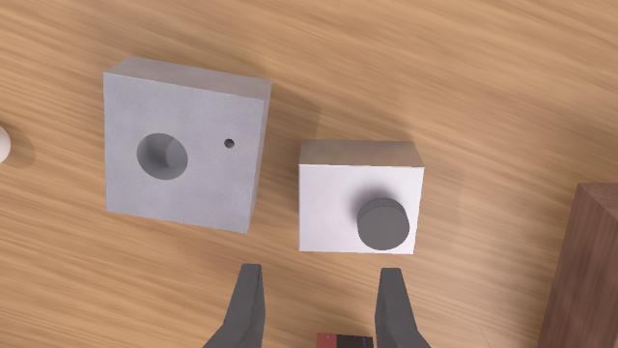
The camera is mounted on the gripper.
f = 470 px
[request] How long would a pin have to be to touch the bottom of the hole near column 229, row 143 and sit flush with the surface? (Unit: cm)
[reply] approx. 0.7 cm
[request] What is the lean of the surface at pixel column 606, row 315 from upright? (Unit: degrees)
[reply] approx. 0°
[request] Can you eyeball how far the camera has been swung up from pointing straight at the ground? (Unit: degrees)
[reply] approx. 26°
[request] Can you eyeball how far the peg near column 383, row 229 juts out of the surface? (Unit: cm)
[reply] approx. 0.9 cm
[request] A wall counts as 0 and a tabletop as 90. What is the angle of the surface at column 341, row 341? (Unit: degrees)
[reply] approx. 0°
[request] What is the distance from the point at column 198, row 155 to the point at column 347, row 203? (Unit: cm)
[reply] approx. 7.6 cm
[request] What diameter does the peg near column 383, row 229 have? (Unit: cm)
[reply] approx. 2.5 cm
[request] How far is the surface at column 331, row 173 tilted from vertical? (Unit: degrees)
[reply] approx. 90°
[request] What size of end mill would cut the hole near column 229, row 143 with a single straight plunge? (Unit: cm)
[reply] approx. 0.5 cm
